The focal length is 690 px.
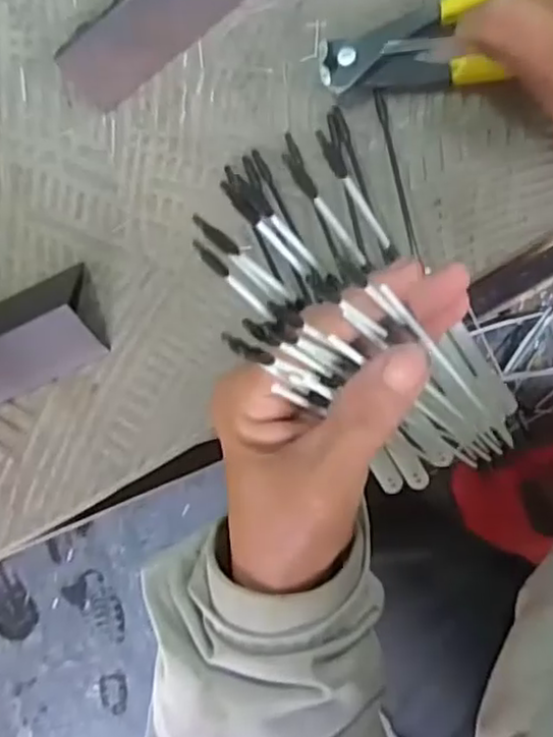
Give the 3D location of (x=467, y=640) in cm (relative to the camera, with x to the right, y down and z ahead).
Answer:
(13.4, 18.4, 49.0)

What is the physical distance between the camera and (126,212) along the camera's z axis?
1.192 ft

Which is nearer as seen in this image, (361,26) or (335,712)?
(335,712)

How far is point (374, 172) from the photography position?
0.32m

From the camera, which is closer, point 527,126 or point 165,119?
point 527,126

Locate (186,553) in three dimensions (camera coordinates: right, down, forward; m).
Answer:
(-0.035, 0.073, 0.301)

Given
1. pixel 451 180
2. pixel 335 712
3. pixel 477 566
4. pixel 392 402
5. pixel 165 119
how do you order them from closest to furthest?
pixel 392 402
pixel 335 712
pixel 451 180
pixel 165 119
pixel 477 566

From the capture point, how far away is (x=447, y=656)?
1.615 feet

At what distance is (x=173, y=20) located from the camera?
340mm

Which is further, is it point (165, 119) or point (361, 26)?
point (165, 119)

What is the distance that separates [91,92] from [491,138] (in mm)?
210

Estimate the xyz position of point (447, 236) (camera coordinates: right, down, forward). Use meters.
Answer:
(0.079, -0.061, 0.305)

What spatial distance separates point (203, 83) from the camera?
34.7 centimetres

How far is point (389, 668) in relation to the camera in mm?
513

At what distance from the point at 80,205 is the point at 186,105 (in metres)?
0.08

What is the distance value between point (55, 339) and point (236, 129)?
0.14 m

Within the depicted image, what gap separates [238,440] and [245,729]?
103 mm

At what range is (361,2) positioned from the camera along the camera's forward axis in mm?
316

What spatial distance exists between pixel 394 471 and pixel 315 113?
20.2 cm

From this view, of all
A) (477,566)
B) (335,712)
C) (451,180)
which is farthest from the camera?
(477,566)

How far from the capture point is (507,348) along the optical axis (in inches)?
41.99

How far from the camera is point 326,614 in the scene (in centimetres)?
26.4
